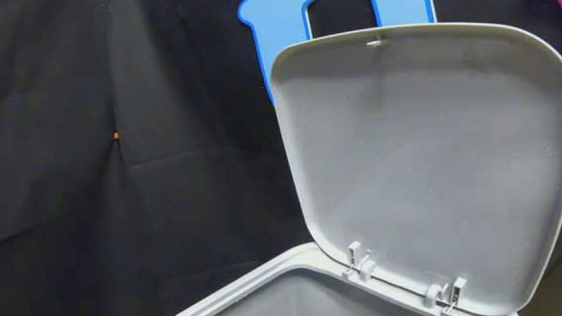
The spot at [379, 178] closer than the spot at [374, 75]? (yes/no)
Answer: No
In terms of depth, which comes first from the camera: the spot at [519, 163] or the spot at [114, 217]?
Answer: The spot at [519, 163]
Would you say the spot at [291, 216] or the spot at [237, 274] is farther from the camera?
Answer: The spot at [237, 274]
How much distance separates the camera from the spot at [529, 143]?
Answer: 122 mm
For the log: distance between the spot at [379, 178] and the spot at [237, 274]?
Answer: 590 mm
